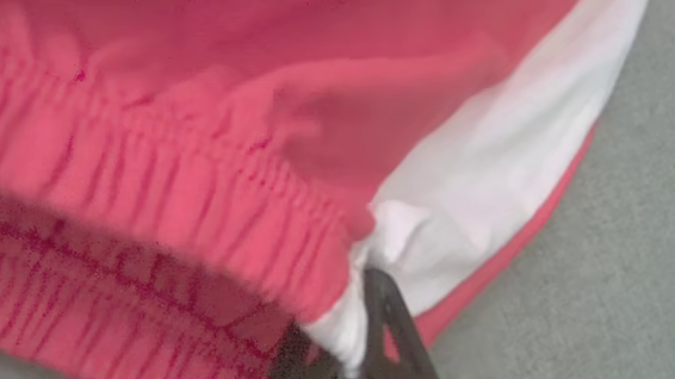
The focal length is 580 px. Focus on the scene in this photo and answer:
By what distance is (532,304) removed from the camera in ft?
0.504

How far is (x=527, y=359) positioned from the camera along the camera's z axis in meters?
0.149

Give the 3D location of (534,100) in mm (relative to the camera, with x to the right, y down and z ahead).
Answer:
(47, -21, 140)

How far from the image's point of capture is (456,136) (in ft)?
0.417

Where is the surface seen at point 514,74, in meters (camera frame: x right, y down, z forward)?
(0.043, -0.028, 0.142)

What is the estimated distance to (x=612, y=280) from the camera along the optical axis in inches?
6.75

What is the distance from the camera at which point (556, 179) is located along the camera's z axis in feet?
0.460

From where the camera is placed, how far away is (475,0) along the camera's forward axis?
13.3cm

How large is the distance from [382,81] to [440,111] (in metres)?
0.019

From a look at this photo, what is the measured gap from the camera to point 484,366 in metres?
0.140

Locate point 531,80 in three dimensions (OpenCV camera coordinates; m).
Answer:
(0.047, -0.026, 0.143)

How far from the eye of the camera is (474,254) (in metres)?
0.118

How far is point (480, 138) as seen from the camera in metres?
0.129
